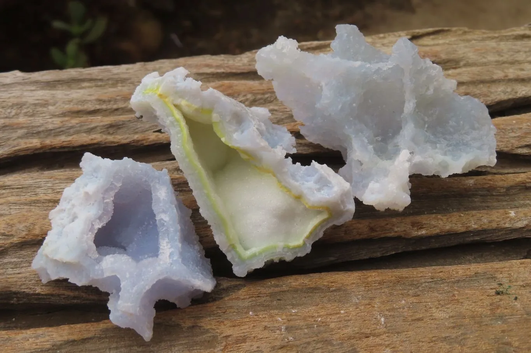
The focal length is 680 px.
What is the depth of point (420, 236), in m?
0.25
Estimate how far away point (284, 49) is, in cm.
24.1
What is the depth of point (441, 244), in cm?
25.0
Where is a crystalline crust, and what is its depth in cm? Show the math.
Position in the image: (379, 112)
Edge pixels: (258, 52), (494, 163)
Apparent size = √((494 - 258)² + (163 - 52)²) = 261 px
Real size ≈ 9.3 cm
Depth = focal length × real size / apparent size = 680 × 9.3 / 261 = 24.2 cm
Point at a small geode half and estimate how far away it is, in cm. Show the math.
Position in the image: (125, 241)
Edge pixels: (70, 187), (188, 304)
Apparent size = √((188 - 70)² + (304 - 187)²) = 166 px
Real size ≈ 5.4 cm
Depth = focal length × real size / apparent size = 680 × 5.4 / 166 = 22.1 cm
